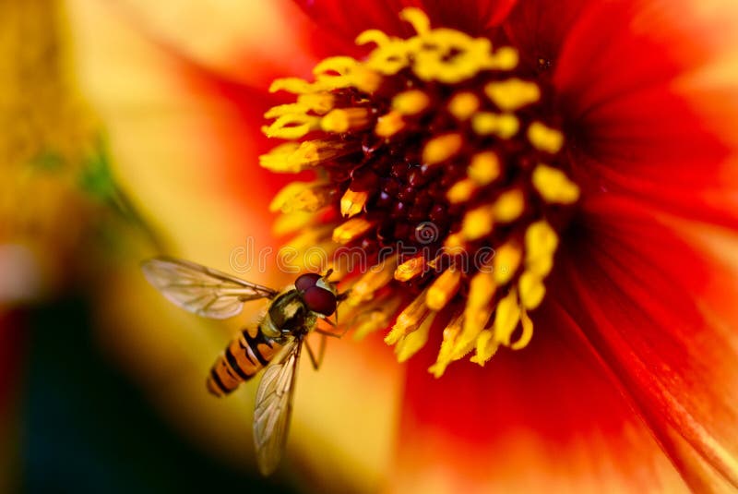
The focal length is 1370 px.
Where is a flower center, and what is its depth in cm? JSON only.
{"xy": [429, 186], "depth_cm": 8.0}
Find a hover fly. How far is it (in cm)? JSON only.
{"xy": [255, 340], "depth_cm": 8.9}
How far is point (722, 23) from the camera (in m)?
0.072
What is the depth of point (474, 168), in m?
0.077
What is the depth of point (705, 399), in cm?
7.6
